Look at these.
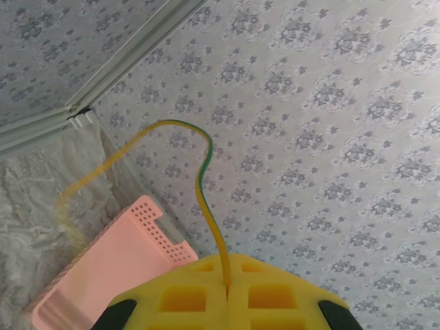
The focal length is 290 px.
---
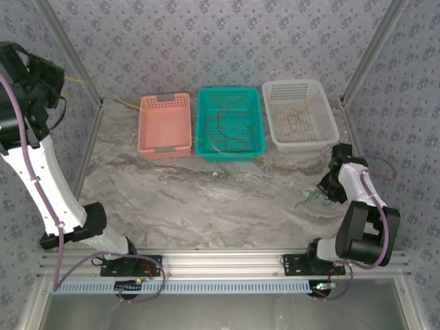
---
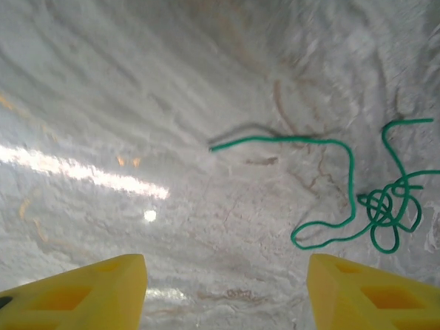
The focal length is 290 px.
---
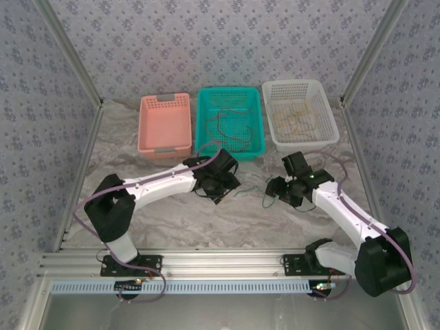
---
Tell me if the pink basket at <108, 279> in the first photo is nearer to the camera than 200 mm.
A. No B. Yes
A
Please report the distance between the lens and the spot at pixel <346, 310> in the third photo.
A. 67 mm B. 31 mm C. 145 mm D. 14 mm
A
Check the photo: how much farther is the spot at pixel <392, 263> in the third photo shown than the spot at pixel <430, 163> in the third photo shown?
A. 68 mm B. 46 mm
A
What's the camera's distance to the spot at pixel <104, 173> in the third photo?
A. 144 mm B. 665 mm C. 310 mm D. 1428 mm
A
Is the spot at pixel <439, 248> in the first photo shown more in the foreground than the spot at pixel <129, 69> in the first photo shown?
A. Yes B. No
A
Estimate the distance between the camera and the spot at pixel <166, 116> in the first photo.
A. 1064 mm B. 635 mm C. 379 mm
B
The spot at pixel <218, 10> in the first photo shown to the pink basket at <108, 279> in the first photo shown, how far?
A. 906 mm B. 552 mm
B
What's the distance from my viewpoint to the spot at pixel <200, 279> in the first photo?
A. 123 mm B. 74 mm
B
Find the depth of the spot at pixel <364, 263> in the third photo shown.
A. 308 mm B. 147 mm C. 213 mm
A
